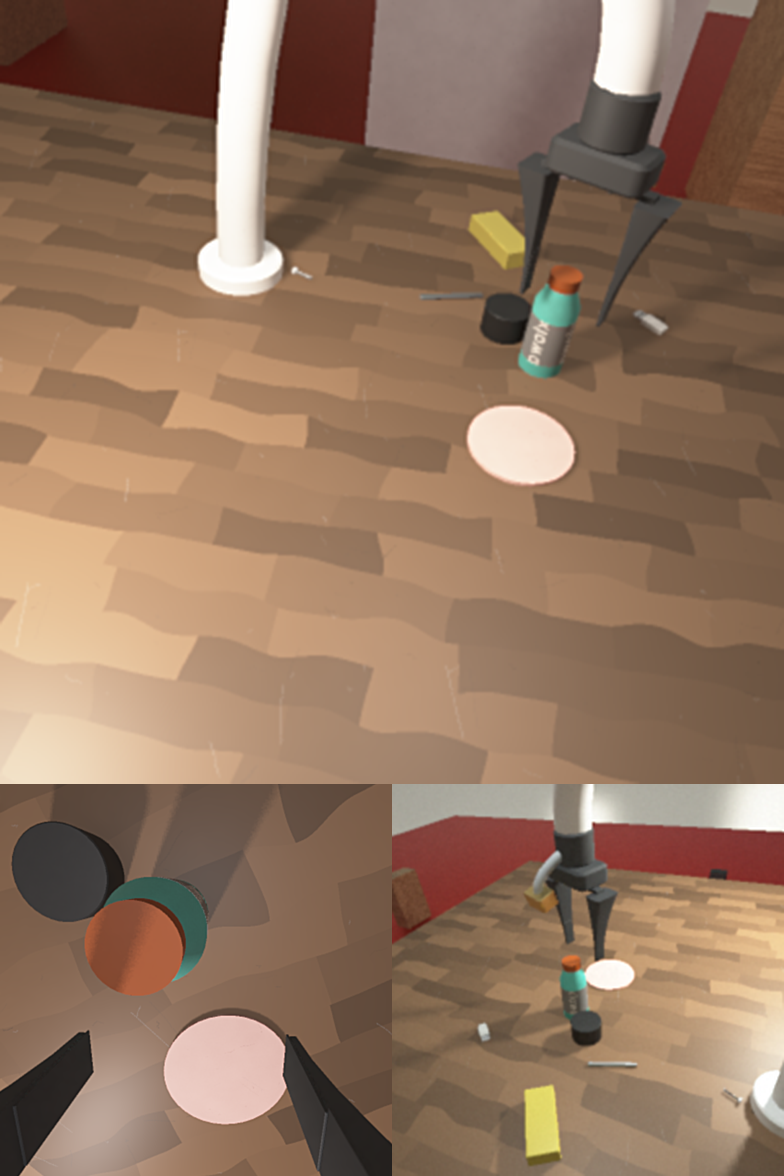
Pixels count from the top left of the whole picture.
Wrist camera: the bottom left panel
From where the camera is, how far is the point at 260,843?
184mm

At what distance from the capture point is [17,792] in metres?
0.18

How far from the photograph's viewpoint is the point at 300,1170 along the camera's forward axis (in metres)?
0.26

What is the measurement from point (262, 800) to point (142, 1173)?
0.30 m

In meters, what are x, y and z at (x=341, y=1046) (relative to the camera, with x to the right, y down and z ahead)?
(0.112, 0.051, 0.223)

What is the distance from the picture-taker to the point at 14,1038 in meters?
0.23

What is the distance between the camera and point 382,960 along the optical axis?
20.2cm

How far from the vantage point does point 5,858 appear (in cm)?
19.5

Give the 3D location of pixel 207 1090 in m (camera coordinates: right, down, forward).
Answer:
(0.010, 0.086, 0.236)

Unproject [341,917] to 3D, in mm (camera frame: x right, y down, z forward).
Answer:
(97, -42, 195)

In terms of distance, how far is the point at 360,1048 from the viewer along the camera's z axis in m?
0.22

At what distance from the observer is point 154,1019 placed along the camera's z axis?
0.22 m

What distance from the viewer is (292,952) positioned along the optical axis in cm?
20.4
